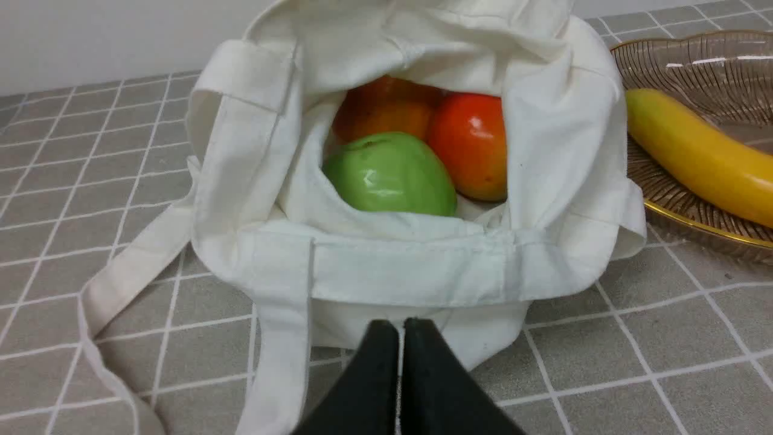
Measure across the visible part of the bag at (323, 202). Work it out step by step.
Real span ≈ 29.7 cm
Edge pixels: (85, 287), (623, 96)
Span in the image = √((623 - 85)² + (287 - 96)²) = 571 px
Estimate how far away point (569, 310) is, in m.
0.284
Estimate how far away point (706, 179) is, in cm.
30.5
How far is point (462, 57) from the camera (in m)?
0.278
